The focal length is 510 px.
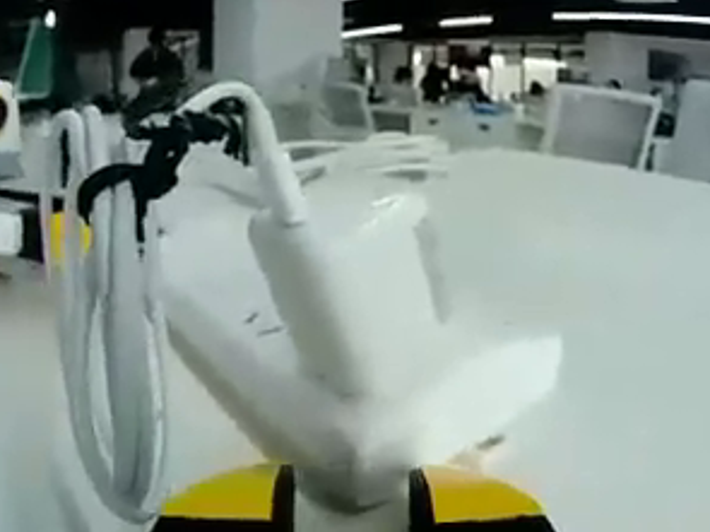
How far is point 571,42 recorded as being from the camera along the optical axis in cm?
435.4

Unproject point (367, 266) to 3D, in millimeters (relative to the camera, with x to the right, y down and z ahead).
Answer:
(3, 0, 120)

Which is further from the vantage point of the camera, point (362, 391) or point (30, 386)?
point (30, 386)

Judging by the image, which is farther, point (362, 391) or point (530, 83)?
point (530, 83)

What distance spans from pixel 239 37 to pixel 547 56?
301.8 centimetres

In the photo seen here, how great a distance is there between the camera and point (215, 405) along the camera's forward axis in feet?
0.543

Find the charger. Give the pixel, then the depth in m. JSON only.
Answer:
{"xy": [355, 306], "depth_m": 0.119}

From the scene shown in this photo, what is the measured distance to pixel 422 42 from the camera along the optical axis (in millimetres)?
4848

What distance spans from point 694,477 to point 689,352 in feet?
0.306

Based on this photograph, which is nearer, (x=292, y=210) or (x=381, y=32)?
(x=292, y=210)

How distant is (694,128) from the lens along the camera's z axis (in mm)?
879

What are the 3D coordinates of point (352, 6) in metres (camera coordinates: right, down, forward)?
(-0.027, -2.778, 4.970)

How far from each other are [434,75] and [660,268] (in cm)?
484.8

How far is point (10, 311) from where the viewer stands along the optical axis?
22.1 cm

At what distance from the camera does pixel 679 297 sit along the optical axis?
0.257 m

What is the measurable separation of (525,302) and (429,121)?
2882 millimetres

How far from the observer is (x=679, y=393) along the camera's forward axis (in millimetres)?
165

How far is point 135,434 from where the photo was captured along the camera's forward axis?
8.7cm
